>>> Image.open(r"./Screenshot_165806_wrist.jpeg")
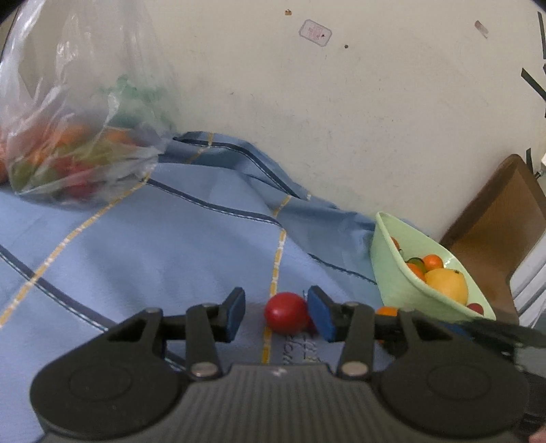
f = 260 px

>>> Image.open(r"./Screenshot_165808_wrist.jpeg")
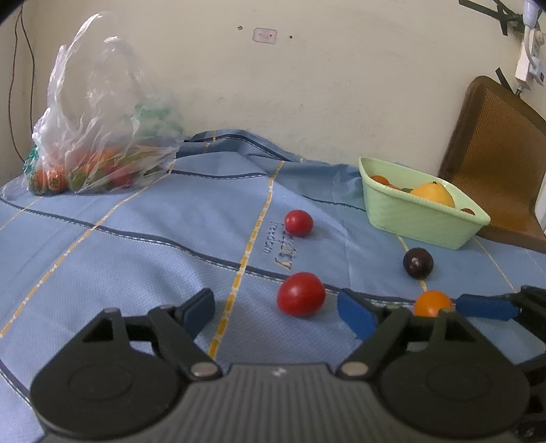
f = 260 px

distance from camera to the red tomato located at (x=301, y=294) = 5.9 in
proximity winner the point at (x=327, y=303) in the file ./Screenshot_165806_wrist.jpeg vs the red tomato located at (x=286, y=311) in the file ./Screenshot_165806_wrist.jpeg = the point at (x=327, y=303) in the file ./Screenshot_165806_wrist.jpeg
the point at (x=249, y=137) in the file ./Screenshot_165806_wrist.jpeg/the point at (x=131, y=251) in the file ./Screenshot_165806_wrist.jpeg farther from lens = the point at (x=249, y=137) in the file ./Screenshot_165806_wrist.jpeg
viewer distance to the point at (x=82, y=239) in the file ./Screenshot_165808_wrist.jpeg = 7.3 in
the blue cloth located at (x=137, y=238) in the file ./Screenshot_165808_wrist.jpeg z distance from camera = 7.8 in
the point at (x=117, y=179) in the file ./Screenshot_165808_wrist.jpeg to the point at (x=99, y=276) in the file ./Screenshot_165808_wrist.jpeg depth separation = 4.3 in
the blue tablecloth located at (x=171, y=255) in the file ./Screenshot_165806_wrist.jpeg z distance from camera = 6.9 in
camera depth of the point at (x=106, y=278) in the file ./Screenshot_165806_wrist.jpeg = 5.2 in
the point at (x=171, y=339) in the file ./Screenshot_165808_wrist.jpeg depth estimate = 2.8 in
